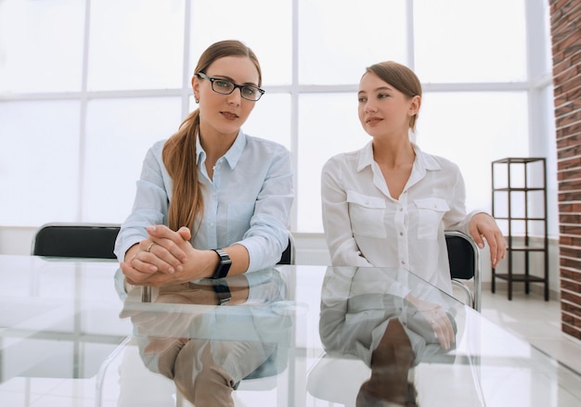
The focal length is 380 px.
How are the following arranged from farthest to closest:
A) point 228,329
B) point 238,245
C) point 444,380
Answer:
1. point 238,245
2. point 228,329
3. point 444,380

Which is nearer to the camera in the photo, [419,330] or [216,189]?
[419,330]

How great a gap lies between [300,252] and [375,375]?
4.02 m

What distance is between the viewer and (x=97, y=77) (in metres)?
5.02

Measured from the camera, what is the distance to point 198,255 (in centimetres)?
88

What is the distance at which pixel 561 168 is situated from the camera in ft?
9.07

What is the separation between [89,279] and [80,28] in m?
5.39

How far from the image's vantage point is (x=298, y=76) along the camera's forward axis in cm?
469

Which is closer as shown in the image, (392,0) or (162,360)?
(162,360)

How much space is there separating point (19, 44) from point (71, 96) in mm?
1137

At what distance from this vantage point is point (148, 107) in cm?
498

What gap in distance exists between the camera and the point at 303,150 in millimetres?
4691

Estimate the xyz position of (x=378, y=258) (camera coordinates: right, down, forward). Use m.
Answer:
(0.35, 0.22, 1.50)

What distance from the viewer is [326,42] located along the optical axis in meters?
4.68

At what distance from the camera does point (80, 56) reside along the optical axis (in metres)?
5.05

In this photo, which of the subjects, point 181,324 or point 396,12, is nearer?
point 181,324

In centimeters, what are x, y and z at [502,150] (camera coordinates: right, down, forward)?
(252, -63, 452)

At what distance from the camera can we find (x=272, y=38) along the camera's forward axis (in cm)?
477

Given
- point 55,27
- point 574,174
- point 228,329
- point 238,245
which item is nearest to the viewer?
point 228,329

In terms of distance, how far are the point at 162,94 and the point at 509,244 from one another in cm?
453

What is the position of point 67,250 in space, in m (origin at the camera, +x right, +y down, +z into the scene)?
(-0.98, 0.21, 1.66)

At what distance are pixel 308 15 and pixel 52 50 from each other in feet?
11.4

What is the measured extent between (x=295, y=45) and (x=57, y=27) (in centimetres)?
325
